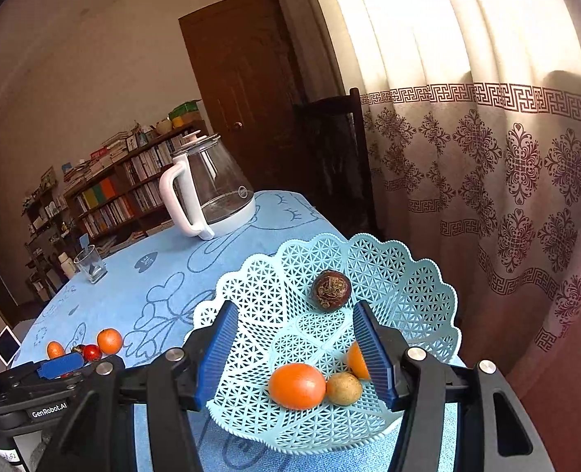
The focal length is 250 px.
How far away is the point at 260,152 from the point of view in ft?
6.492

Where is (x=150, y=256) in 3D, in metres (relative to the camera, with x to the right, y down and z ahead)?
(-0.315, 0.044, 0.502)

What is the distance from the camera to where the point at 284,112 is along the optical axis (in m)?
1.854

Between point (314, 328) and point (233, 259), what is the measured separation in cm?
19.5

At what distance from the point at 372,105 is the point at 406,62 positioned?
0.343m

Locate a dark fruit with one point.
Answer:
[331,290]

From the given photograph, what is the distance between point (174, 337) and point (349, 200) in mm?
1200

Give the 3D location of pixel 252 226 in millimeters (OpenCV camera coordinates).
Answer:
(-70, -17, 468)

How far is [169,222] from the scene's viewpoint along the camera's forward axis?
200.5cm

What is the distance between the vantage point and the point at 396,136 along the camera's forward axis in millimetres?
938

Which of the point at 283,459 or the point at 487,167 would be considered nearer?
the point at 283,459

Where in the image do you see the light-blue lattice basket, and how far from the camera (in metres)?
[399,269], 0.222 metres

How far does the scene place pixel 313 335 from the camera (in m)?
0.221

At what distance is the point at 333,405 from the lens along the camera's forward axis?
0.156 meters

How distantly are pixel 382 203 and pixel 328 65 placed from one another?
0.955 meters

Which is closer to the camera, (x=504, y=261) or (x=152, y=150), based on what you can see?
(x=504, y=261)

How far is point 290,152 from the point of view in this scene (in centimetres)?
199.0

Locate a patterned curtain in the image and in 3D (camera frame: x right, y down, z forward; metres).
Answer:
[501,179], at (0.431, -0.120, 0.372)

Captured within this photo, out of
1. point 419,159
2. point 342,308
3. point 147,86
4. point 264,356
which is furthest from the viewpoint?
point 147,86

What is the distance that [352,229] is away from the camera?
4.484 feet

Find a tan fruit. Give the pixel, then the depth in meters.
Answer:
(344, 389), 0.147 meters
